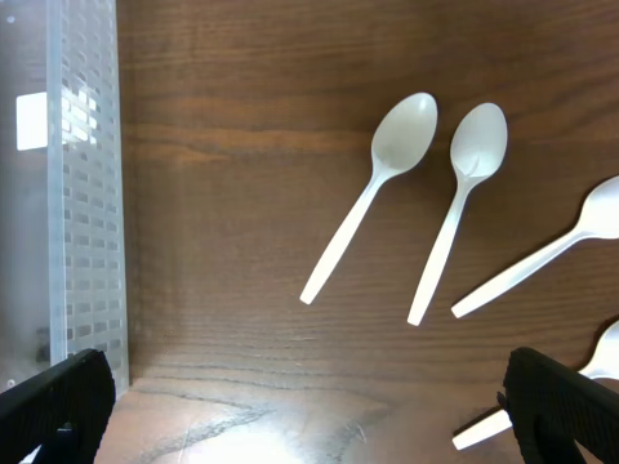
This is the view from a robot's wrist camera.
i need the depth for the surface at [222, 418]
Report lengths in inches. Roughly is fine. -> 11 inches
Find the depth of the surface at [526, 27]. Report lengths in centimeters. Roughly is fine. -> 31 centimeters
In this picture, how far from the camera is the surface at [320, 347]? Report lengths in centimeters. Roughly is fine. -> 29 centimeters
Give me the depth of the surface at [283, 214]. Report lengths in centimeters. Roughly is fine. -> 30 centimeters
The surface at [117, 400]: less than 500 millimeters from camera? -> Yes
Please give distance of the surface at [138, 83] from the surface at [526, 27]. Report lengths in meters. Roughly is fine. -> 0.30 meters
